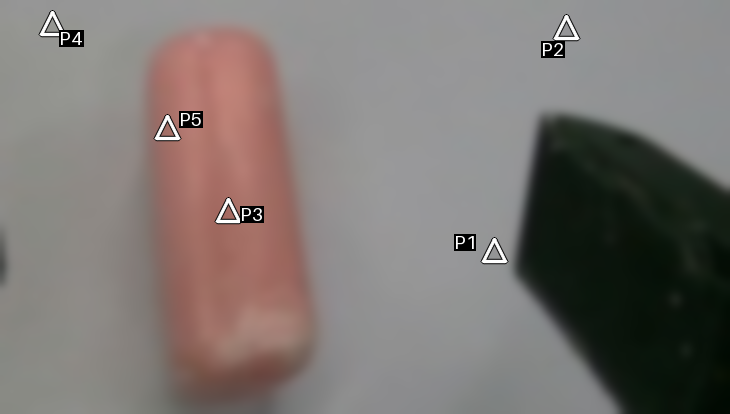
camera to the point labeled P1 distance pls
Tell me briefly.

22.5 cm.

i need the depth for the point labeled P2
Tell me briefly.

25.5 cm or so.

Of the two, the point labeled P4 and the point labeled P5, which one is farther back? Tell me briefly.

Probably the point labeled P4.

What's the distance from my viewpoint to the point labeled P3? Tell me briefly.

Around 15.3 cm.

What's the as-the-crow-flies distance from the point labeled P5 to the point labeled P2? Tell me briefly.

Close to 14.5 cm.

